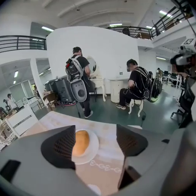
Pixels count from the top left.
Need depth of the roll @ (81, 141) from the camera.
15 cm
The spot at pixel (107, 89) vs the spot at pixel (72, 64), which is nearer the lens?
the spot at pixel (72, 64)
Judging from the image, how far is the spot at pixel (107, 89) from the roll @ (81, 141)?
220 cm
